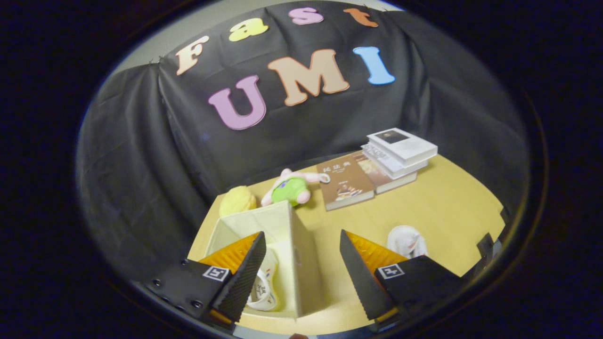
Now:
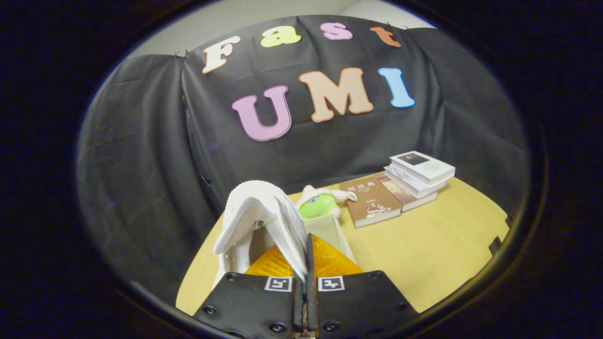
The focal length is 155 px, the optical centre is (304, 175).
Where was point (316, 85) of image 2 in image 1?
[286, 70]
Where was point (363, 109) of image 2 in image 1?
[338, 88]
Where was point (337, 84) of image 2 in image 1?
[308, 66]
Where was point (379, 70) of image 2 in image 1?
[354, 50]
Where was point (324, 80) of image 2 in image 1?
[294, 65]
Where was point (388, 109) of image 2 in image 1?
[366, 87]
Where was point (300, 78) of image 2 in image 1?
[269, 66]
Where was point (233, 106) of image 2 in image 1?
[210, 101]
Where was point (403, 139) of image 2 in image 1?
[385, 115]
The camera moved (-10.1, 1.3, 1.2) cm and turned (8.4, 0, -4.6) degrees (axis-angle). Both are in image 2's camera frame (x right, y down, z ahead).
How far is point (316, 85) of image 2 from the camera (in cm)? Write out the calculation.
In image 1: (286, 70)
Lens distortion: too large to triangulate
Estimated depth ≈ 62.0 cm
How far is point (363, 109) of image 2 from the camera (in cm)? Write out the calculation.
In image 1: (338, 88)
Lens distortion: too large to triangulate
Estimated depth ≈ 67.0 cm
